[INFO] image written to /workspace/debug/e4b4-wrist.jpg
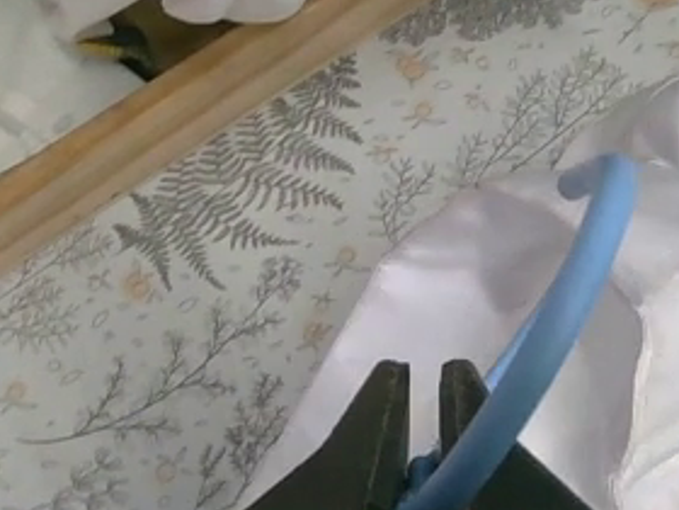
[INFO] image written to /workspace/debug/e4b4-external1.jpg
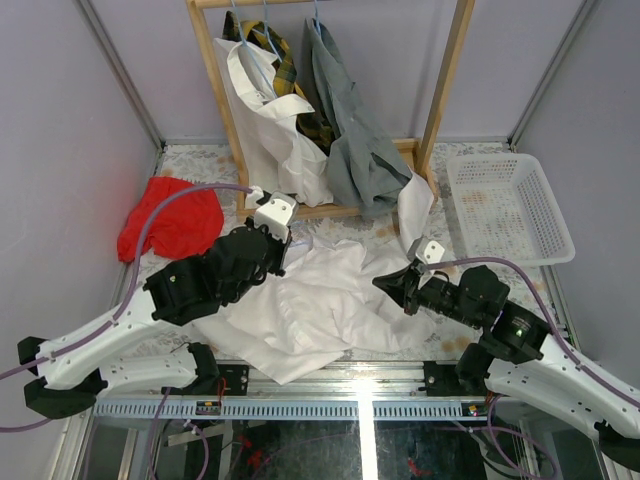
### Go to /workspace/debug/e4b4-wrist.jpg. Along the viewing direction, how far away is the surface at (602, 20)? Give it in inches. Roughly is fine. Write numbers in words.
Nineteen inches.

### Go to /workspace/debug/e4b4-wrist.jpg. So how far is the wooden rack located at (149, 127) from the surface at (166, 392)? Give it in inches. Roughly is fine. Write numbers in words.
Five inches.

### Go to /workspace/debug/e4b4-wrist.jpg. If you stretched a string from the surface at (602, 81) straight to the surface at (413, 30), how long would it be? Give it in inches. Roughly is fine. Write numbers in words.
Four inches.

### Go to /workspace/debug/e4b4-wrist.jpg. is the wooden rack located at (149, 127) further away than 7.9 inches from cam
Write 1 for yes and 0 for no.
1

